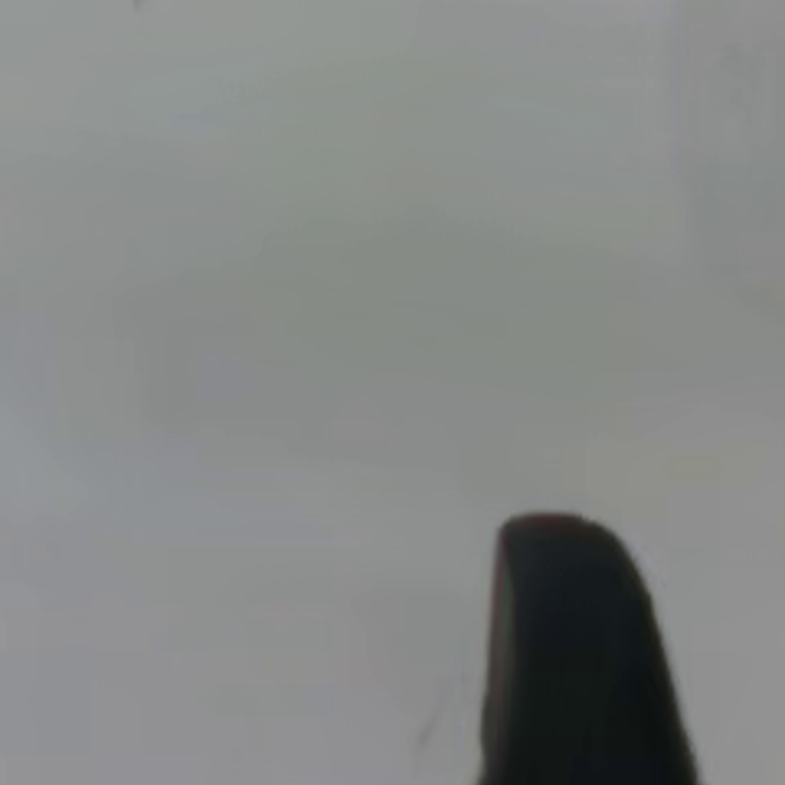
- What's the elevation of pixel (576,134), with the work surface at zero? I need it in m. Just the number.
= 0.000
